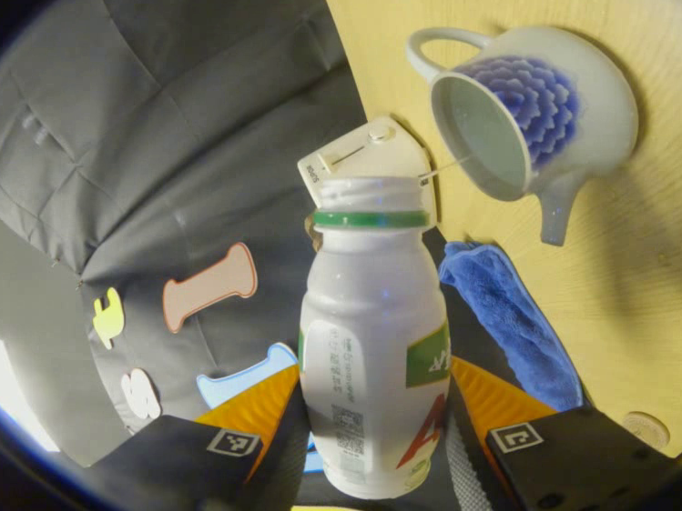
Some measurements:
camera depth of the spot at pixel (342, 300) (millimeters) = 87
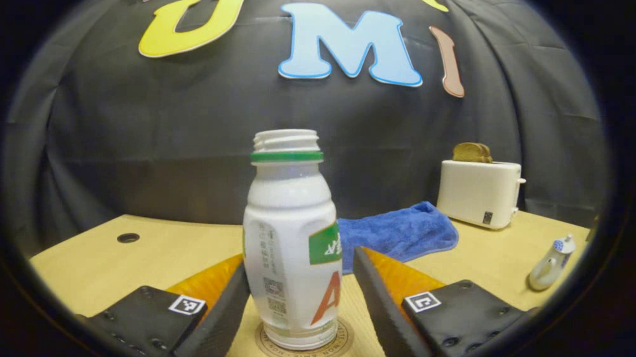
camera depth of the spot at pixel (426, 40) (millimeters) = 454
